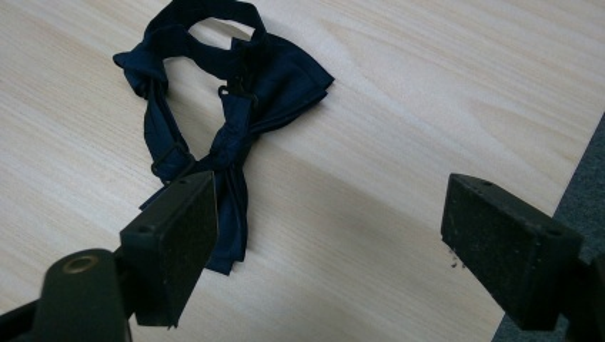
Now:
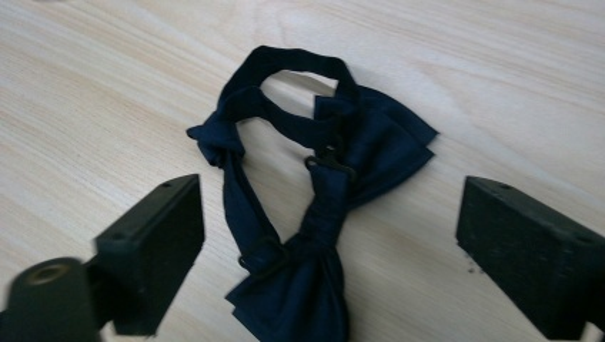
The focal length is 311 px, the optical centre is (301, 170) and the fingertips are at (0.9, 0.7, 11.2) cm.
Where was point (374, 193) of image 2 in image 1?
[275, 119]
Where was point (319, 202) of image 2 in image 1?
[227, 125]
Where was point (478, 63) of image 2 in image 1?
[370, 26]
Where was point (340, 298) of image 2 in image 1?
[241, 211]
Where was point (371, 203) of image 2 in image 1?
[274, 132]
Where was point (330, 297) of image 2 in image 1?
[232, 208]
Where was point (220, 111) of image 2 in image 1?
[146, 43]
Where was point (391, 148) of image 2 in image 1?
[293, 86]
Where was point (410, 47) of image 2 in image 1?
[318, 8]
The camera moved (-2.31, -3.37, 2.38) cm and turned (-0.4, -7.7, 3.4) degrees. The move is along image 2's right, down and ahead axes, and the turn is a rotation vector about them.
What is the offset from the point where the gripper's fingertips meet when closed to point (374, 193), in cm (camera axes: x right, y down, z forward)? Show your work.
In image 1: (275, 119)
Lens distortion: small
With the camera's turn undone = (275, 119) rotated by (0.4, 7.7, -3.4) degrees = (314, 117)
Disparity in y = 117 - 193 = -76 px
Pixels from centre = 117 - 170 = -53 px
Depth = (focal length × move down - pixels from centre × move ahead) / disparity = (311 × (-3.37) - (-53) × 2.38) / (-76) = (-1048.07 - (-126.14)) / (-76) = -921.93 / (-76) = 12.1 cm
Right of the camera = (x - centre x) × depth / focal length = (374 - 301) × 12.1 / 311 = 2.8 cm
Down from the camera = (y - centre y) × depth / focal length = (193 - 170) × 12.1 / 311 = 0.9 cm
Offset = (right, down, depth) - fingertips = (2.8, 0.9, 12.1) - (0.9, 0.7, 11.2) = (1.9, 0.2, 0.9) cm
Between the fingers? maybe
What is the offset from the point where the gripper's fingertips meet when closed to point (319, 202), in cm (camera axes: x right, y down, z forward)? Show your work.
In image 1: (227, 125)
Lens distortion: small
With the camera's turn undone = (227, 125) rotated by (0.4, 7.7, -3.4) degrees = (267, 127)
Disparity in y = 127 - 202 = -75 px
Pixels from centre = 127 - 170 = -43 px
Depth = (focal length × move down - pixels from centre × move ahead) / disparity = (311 × (-3.37) - (-43) × 2.38) / (-75) = (-1048.07 - (-102.34)) / (-75) = -945.73 / (-75) = 12.6 cm
Right of the camera = (x - centre x) × depth / focal length = (319 - 301) × 12.6 / 311 = 0.7 cm
Down from the camera = (y - centre y) × depth / focal length = (202 - 170) × 12.6 / 311 = 1.3 cm
Offset = (right, down, depth) - fingertips = (0.7, 1.3, 12.6) - (0.9, 0.7, 11.2) = (-0.2, 0.6, 1.4) cm
Between the fingers? maybe
